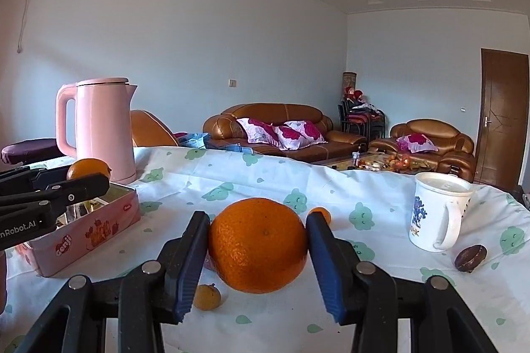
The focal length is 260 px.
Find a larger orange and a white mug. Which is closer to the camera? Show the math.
Larger orange: pixel (256, 238), depth: about 10.2 cm
White mug: pixel (441, 196), depth: about 26.9 cm
Compare the depths: 10.2 < 26.9
Answer: larger orange
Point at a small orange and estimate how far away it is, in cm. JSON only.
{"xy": [88, 166], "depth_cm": 18.1}
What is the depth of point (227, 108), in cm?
316.0
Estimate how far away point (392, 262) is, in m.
0.272
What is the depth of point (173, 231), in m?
0.338
